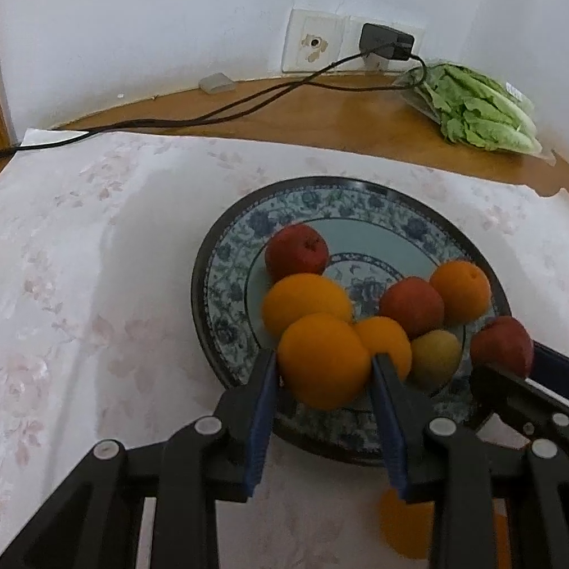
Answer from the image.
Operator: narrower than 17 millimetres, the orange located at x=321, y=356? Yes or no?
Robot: no
